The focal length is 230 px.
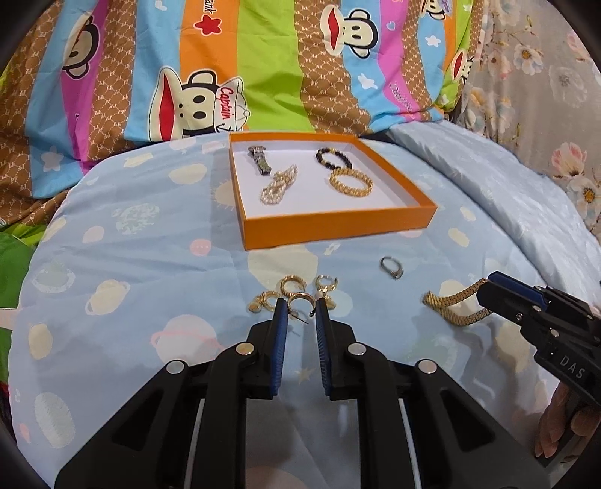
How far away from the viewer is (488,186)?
0.33 m

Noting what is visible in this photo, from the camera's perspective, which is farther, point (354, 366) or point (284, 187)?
point (284, 187)

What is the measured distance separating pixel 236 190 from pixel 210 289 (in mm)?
101

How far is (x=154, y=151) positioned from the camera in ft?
0.96

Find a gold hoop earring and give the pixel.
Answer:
(301, 301)

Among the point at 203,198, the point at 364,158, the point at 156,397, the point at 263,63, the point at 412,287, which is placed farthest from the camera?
the point at 263,63

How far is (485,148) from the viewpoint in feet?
2.04

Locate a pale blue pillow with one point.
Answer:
(507, 181)

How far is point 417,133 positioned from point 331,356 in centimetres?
56.2

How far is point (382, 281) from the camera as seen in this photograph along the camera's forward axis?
0.590 ft

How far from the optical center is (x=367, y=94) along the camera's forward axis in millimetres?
497

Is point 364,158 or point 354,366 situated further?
point 364,158

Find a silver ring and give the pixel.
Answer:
(391, 267)

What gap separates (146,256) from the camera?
16.2 centimetres

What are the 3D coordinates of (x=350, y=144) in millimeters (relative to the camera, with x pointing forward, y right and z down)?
(360, 85, -168)

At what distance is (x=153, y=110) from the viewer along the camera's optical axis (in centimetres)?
33.4

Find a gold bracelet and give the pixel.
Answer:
[351, 182]

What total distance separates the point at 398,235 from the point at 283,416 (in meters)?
0.20

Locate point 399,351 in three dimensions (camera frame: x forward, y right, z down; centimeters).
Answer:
(13.7, 6.8, 7.4)

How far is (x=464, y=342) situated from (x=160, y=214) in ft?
0.98

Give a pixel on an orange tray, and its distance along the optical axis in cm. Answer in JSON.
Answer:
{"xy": [338, 222], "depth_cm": 19.0}

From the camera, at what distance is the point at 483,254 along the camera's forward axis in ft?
0.75

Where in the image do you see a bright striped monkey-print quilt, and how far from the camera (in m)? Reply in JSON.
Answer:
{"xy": [263, 75], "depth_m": 0.398}
